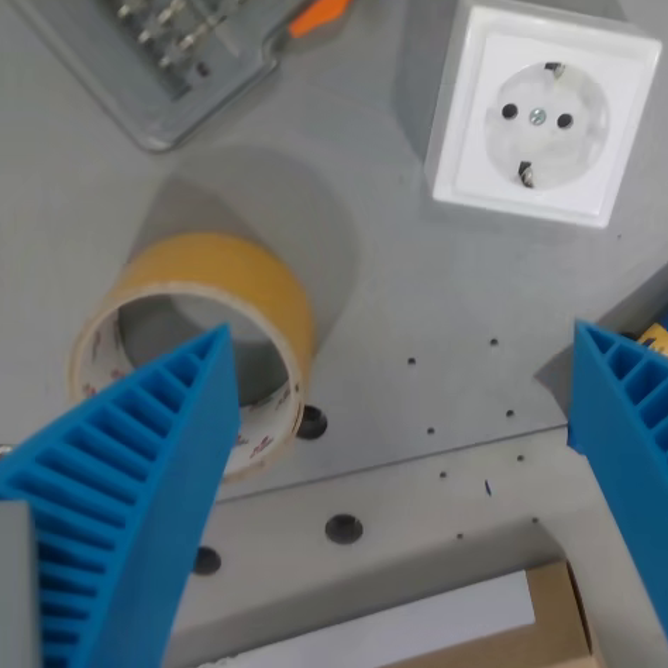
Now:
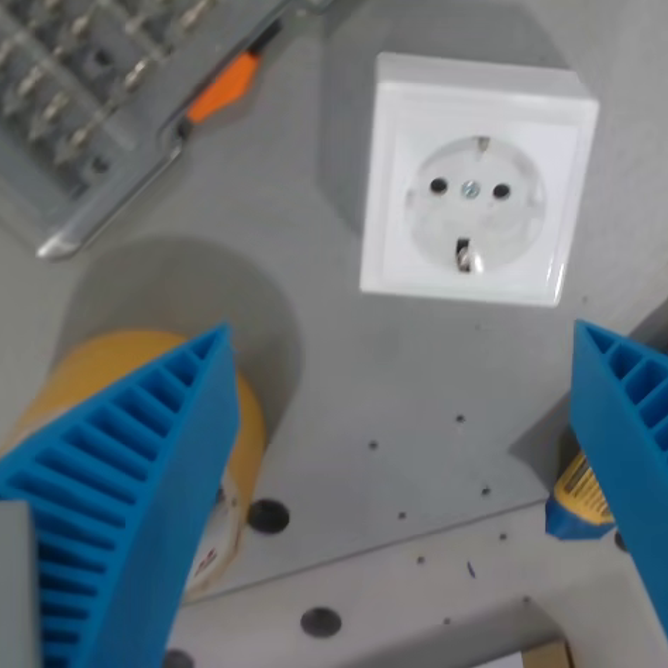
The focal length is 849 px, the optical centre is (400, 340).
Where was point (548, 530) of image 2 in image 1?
[568, 451]
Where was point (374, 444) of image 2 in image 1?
[412, 361]
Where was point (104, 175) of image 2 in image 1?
[205, 80]
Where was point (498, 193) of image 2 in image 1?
[561, 122]
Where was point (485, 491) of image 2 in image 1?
[509, 412]
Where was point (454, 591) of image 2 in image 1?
[470, 507]
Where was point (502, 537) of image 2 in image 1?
[520, 458]
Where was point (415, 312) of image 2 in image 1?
[465, 237]
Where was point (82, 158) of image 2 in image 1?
[188, 62]
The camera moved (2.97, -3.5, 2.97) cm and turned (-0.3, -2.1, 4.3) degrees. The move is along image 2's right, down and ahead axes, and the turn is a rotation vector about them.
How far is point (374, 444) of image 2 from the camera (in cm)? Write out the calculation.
In image 1: (412, 361)
Lens distortion: small
Without the rotation = (412, 361) rotated by (0.3, 2.1, -4.3) degrees = (444, 354)
Shift in y = 354 - 444 = -90 px
Pixels from centre = 354 - 340 = 14 px
Depth = (focal length * move down - pixels from centre * move ahead) / shift = (849 * (-3.5) - 14 * 2.97) / (-90) = (-2971.5 - 41.58) / (-90) = -3013.08 / (-90) = 33.5 cm
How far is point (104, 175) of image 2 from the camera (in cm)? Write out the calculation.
In image 1: (205, 80)
Lens distortion: small
Without the rotation = (205, 80) rotated by (0.3, 2.1, -4.3) degrees = (218, 91)
Shift in x = 218 - 104 = 114 px
Pixels from centre = 218 - 400 = -182 px
Depth = (focal length * move right - pixels from centre * move ahead) / shift = (849 * 2.97 - (-182) * 2.97) / 114 = (2521.53 - (-540.54)) / 114 = 3062.07 / 114 = 26.9 cm
